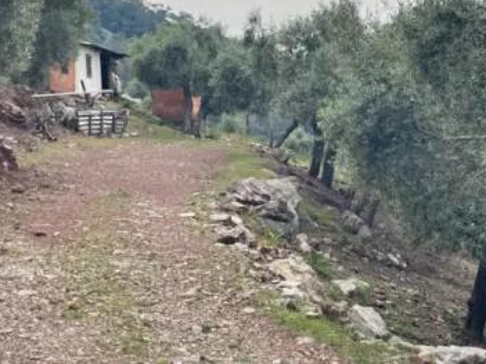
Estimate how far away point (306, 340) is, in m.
11.273
